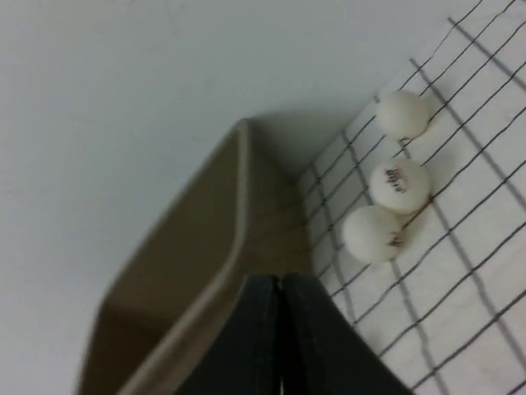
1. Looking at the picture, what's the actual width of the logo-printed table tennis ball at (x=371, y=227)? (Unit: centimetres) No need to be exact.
4 cm
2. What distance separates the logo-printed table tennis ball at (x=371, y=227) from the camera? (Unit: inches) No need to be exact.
17 in
